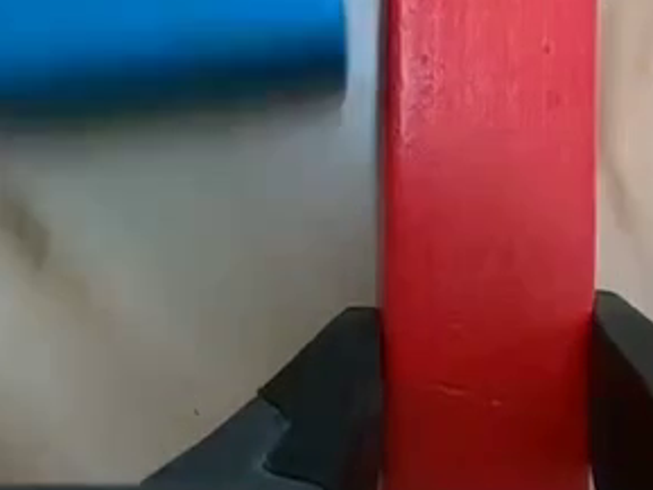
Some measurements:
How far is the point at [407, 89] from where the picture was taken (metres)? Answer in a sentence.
Looking through the camera, the point at [407, 89] is about 0.092 metres away.

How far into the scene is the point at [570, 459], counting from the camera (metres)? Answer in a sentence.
The point at [570, 459] lies at roughly 0.089 metres from the camera.

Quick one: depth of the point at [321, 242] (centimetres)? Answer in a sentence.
In camera coordinates, the point at [321, 242] has a depth of 11.4 centimetres.

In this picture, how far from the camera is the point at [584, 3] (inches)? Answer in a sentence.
Relative to the camera, the point at [584, 3] sits at a depth of 3.6 inches.

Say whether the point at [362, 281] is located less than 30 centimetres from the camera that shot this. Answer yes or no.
Yes

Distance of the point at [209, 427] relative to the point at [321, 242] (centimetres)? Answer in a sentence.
The actual distance between the point at [321, 242] and the point at [209, 427] is close to 3.4 centimetres.

